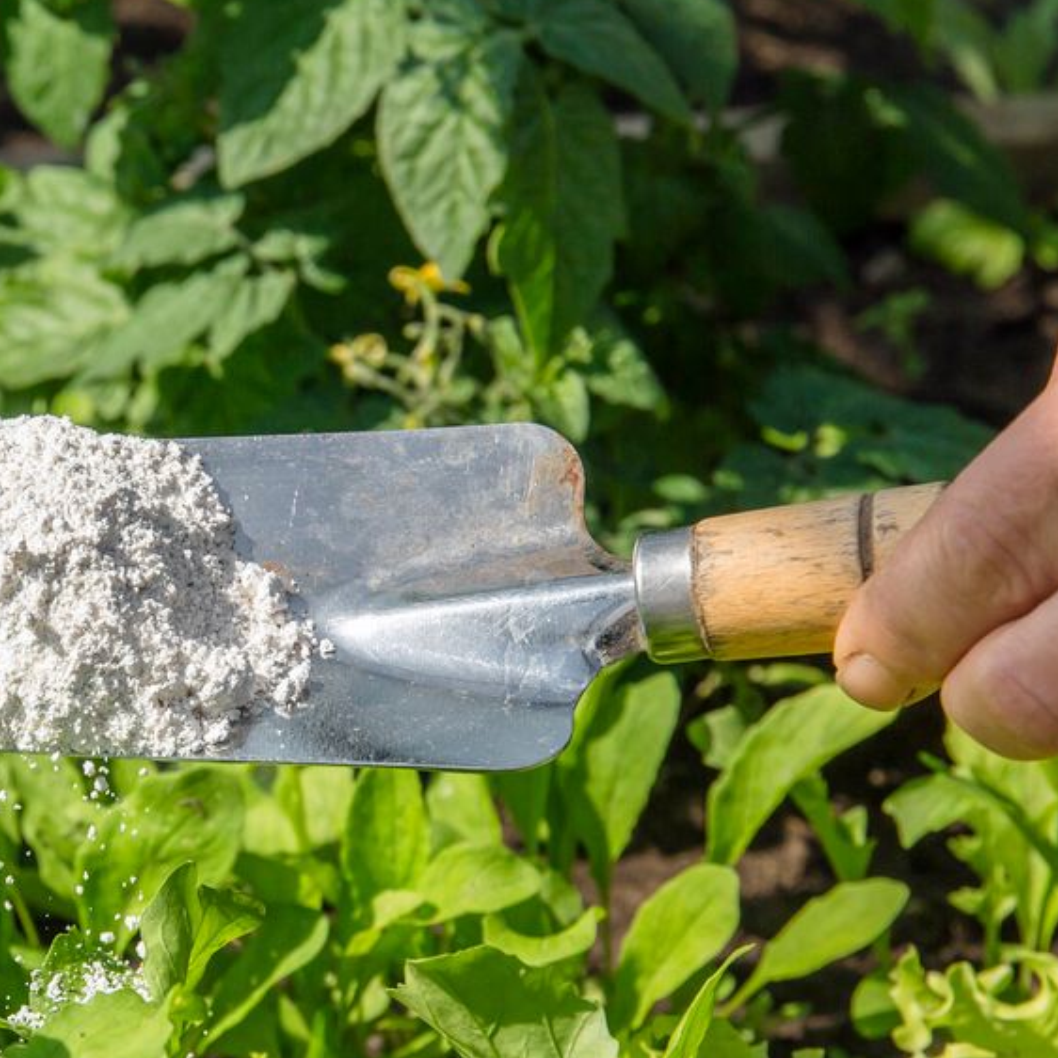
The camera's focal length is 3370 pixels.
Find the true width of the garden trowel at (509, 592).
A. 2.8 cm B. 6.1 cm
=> B
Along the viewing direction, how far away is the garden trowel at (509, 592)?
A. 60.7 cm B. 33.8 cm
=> A
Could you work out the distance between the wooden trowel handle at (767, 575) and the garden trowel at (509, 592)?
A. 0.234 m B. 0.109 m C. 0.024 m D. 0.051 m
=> D
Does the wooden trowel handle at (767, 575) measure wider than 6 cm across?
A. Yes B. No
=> B
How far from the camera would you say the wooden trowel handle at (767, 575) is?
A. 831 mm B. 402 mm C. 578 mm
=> C
